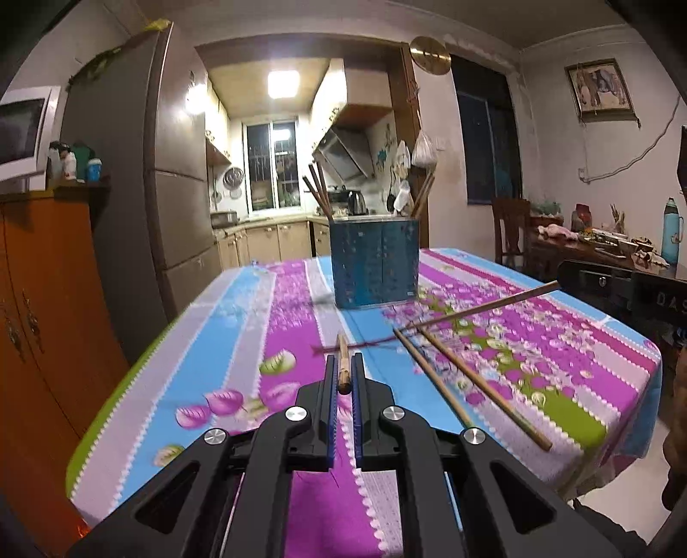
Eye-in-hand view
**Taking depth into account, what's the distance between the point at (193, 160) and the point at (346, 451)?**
From the point at (193, 160) to the point at (346, 451) it is 126.5 centimeters.

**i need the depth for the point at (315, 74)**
In this image, the depth of the point at (315, 74) is roughly 202.8 centimeters.

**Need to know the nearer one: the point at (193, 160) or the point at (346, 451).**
From the camera's viewpoint, the closer of the point at (193, 160) and the point at (346, 451) is the point at (346, 451).

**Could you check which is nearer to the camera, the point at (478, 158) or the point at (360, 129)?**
Of the two, the point at (478, 158) and the point at (360, 129), the one nearest the camera is the point at (478, 158).

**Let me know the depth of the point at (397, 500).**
The point at (397, 500) sits 12.9 centimeters from the camera.

